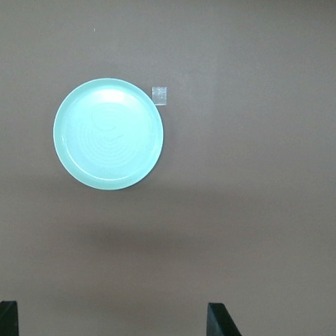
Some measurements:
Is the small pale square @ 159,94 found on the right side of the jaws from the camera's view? yes
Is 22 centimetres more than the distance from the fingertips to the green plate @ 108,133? no
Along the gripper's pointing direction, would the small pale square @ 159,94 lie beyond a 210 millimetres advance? yes
